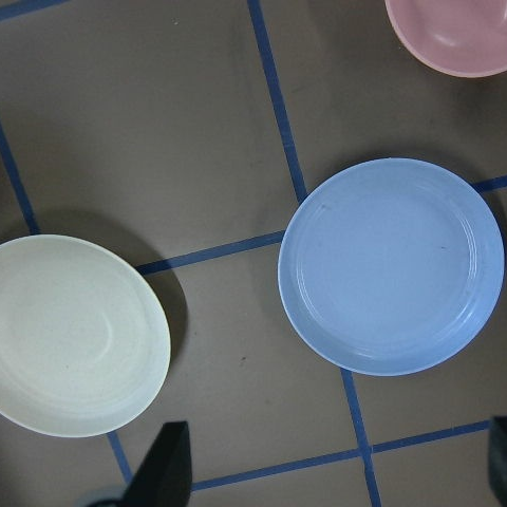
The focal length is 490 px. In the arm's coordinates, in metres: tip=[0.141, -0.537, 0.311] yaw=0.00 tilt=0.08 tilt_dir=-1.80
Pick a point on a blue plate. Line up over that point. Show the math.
Blue plate: pixel (393, 256)
Going straight down, the gripper lands at: (319, 260)
Gap right in the picture ≈ 0.069 m
Gap up in the picture ≈ 0.002 m
Picture right, in the arm's axes = (cos(yaw), sin(yaw)) = (cos(0.00), sin(0.00)) = (1.000, 0.000)
Picture up, in the arm's axes = (-sin(yaw), cos(yaw)) = (0.000, 1.000)
Move = gap right · picture right + gap up · picture up = 0.069 · (1.000, 0.000) + 0.002 · (0.000, 1.000) = (0.069, 0.002) m
Goal = tip + move = (0.141, -0.537) + (0.069, 0.002) = (0.210, -0.535) m
Length of the move = √(0.069² + 0.002²) = 0.069 m
Already lined up (within 0.02 m)? 0.069 ≥ 0.02, so no
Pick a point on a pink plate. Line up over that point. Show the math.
Pink plate: pixel (463, 37)
Going straight down, the gripper lands at: (319, 260)
Gap right in the picture ≈ 0.122 m
Gap up in the picture ≈ 0.190 m
Picture right, in the arm's axes = (cos(yaw), sin(yaw)) = (cos(0.00), sin(0.00)) = (1.000, 0.000)
Picture up, in the arm's axes = (-sin(yaw), cos(yaw)) = (0.000, 1.000)
Move = gap right · picture right + gap up · picture up = 0.122 · (1.000, 0.000) + 0.190 · (0.000, 1.000) = (0.122, 0.190) m
Goal = tip + move = (0.141, -0.537) + (0.122, 0.190) = (0.263, -0.347) m
Length of the move = √(0.122² + 0.190²) = 0.226 m
Already lined up (within 0.02 m)? 0.226 ≥ 0.02, so no
